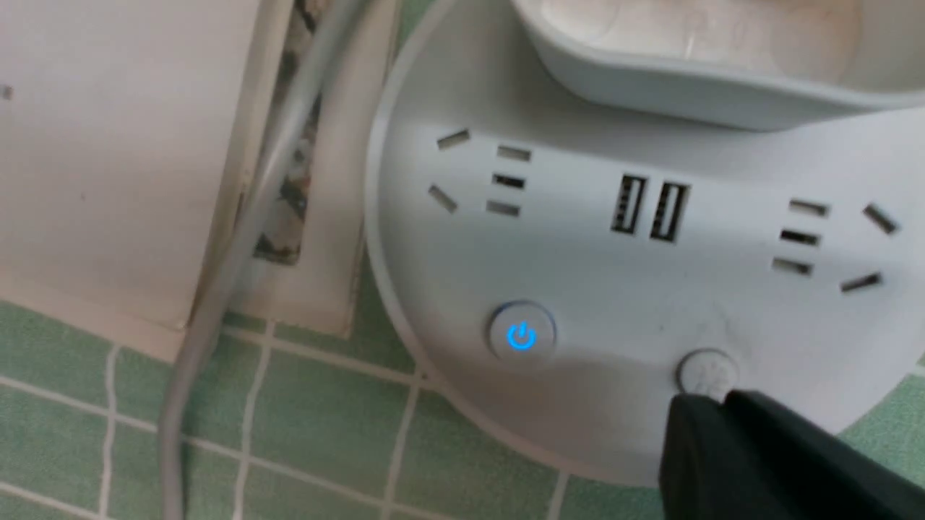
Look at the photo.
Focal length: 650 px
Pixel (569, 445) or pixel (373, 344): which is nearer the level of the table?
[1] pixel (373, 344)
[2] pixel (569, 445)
1
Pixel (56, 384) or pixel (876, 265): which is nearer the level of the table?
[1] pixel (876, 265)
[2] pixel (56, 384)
2
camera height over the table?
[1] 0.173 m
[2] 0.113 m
1
